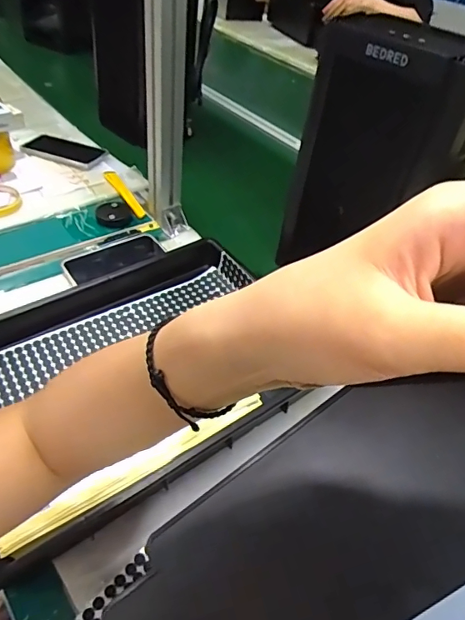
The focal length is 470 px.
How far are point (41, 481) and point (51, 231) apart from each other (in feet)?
1.833

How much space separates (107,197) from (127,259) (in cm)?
19.3

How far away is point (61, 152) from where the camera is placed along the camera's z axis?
0.960m

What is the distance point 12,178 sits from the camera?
34.41 inches

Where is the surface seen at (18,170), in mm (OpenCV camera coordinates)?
(-401, -262, 888)

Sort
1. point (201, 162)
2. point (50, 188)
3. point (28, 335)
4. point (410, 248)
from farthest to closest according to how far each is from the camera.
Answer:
1. point (201, 162)
2. point (50, 188)
3. point (28, 335)
4. point (410, 248)

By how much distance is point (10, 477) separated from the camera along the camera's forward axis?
301 mm

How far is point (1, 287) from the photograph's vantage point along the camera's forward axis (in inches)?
26.33

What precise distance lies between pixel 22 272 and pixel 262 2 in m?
1.888

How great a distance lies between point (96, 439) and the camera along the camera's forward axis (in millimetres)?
292

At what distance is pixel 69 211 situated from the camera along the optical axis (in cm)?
82.6

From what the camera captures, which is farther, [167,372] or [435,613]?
[167,372]

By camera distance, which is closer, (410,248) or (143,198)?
(410,248)

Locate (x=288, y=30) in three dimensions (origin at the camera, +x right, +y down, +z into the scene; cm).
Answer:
(25.5, -126.8, 214.7)

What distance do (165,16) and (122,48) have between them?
0.232 metres

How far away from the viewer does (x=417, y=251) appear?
0.138 meters

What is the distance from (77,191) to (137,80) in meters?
0.225

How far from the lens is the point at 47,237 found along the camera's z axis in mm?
769

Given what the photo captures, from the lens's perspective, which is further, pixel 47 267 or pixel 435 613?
pixel 47 267

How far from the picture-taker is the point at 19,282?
678mm

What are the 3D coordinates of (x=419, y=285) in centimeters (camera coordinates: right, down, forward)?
(5.6, -0.7, 14.1)

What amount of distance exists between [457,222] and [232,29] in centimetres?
210.7

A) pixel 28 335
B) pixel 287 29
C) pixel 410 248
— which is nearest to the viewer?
pixel 410 248
